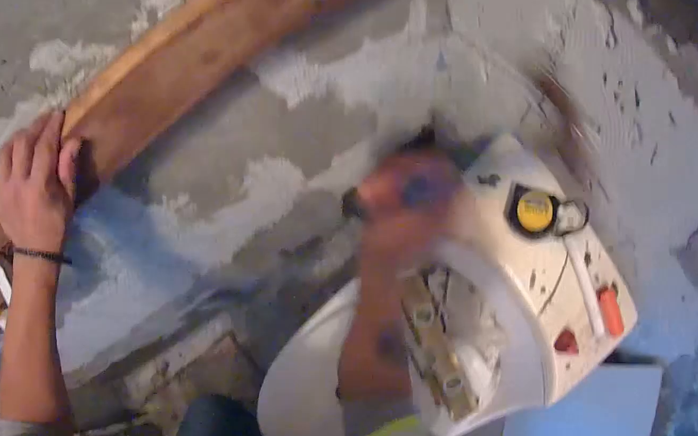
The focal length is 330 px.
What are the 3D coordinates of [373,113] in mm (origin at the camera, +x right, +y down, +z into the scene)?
(53, -213, 649)

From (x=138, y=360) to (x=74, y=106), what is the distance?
1.056m

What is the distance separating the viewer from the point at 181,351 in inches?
39.36

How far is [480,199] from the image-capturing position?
0.483 meters

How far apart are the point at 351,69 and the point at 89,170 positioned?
1.352ft

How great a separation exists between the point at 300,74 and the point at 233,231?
380 millimetres

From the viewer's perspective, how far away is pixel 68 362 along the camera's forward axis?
0.650 metres

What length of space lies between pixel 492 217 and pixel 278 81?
1.214 feet

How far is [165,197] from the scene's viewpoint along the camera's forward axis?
0.443 meters

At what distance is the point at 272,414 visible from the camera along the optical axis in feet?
1.901

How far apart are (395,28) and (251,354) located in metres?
1.044

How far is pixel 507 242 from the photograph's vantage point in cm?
45.8

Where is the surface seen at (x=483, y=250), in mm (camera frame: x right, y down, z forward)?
(210, 53, 476)

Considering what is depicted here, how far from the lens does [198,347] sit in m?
1.017

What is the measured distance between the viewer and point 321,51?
0.419 metres

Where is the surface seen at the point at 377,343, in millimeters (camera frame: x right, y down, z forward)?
(40, 159, 396)

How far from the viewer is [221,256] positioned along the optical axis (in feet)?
2.325
